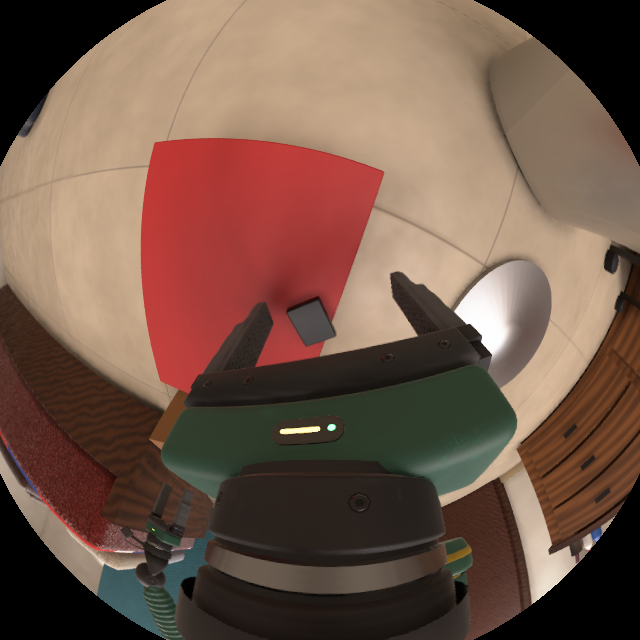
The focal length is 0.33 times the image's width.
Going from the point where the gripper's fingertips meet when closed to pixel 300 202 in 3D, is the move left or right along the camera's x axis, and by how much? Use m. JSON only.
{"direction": "left", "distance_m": 0.024}

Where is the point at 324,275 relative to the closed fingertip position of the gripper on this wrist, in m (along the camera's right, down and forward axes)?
(-0.004, -0.022, 0.008)

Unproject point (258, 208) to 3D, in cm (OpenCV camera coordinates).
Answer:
(-5.4, -9.7, 16.4)

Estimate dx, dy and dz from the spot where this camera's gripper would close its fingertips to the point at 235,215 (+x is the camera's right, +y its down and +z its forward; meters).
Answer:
(-0.084, -0.076, -0.018)

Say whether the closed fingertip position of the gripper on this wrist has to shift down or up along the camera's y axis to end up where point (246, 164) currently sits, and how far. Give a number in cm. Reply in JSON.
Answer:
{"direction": "up", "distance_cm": 11.6}

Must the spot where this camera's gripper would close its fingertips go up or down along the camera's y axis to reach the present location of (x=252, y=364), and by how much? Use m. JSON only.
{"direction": "down", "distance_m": 0.049}

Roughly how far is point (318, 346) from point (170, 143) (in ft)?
0.90

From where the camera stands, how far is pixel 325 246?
179 mm

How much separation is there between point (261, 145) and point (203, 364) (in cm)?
26.3

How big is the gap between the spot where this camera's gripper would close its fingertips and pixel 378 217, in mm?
178

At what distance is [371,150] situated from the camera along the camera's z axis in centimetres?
22.9

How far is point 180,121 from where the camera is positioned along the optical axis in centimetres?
19.0

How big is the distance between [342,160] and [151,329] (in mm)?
303

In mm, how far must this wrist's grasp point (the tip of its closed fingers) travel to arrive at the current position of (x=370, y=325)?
199

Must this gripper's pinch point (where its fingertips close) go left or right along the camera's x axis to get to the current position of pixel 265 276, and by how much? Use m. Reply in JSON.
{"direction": "left", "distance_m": 0.059}

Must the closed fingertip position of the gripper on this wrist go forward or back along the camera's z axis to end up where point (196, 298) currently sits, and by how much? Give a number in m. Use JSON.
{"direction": "forward", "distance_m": 0.023}

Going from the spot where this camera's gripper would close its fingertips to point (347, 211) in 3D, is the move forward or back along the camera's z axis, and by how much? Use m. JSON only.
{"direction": "back", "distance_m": 0.021}

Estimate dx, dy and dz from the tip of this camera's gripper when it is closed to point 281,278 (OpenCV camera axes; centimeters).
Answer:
(-4.4, -2.1, 1.0)

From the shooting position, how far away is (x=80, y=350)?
0.47m

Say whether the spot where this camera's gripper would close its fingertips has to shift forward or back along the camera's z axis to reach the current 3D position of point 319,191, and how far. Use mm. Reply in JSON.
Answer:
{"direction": "back", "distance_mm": 28}
